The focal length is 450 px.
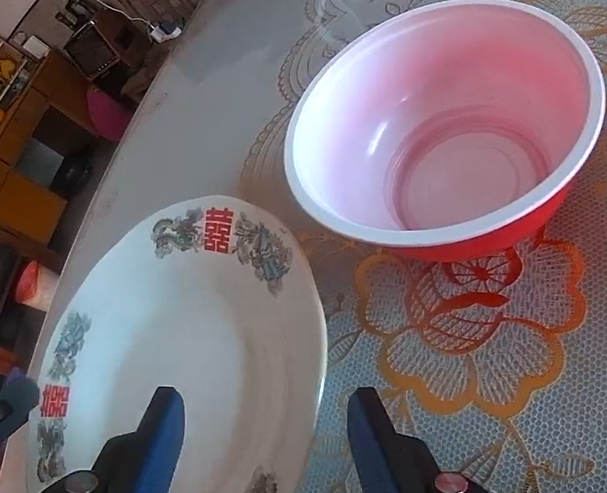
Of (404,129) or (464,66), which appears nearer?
(464,66)

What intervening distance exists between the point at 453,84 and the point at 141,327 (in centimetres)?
20.4

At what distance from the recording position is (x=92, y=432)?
0.209 m

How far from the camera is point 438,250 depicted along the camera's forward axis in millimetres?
116

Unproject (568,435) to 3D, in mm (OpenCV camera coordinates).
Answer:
(86, 57, 113)

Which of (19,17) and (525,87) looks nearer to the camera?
(525,87)

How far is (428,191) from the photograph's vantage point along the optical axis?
187mm

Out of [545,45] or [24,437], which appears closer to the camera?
[545,45]

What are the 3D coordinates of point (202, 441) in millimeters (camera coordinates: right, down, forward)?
(-46, 90, 189)

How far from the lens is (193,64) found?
415 mm

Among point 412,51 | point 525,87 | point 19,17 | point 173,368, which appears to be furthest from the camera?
point 19,17

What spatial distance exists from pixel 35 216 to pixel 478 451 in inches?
104.86

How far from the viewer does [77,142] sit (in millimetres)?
2617

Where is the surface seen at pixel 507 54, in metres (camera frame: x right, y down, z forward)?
(0.082, -0.077, 0.152)

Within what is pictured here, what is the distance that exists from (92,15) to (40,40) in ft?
1.971

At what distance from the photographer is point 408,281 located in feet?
0.571

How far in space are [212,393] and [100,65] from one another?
2.578m

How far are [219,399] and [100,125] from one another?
8.914 ft

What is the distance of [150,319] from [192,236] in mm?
56

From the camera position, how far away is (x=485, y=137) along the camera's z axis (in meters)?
0.181

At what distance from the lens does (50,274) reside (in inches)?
81.74

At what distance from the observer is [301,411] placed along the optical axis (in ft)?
0.441

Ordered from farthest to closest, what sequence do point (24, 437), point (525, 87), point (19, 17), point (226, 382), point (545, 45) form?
point (19, 17) > point (24, 437) > point (226, 382) > point (525, 87) > point (545, 45)
